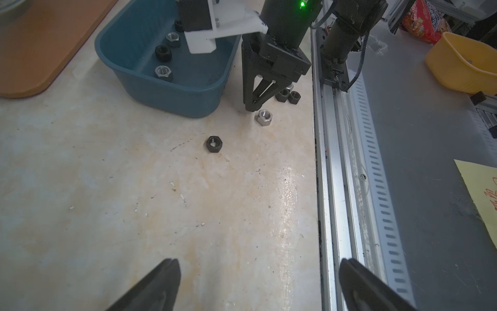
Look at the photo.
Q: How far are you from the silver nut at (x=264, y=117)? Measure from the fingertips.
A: 0.238 m.
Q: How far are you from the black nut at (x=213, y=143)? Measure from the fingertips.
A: 0.190 m.
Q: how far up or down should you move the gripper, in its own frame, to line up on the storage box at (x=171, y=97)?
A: 0.058 m up.
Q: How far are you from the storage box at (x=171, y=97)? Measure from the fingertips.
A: 0.224 m.
